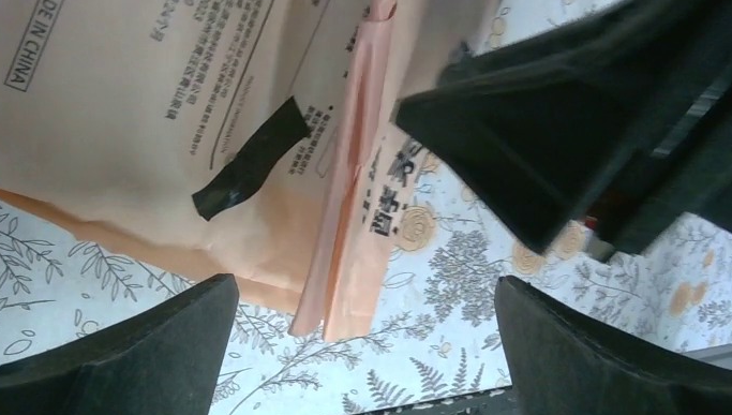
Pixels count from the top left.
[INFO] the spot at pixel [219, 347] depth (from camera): 133 millimetres.
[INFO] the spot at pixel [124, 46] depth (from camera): 127 millimetres.
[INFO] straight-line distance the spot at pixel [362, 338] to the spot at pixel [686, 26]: 202 millimetres.
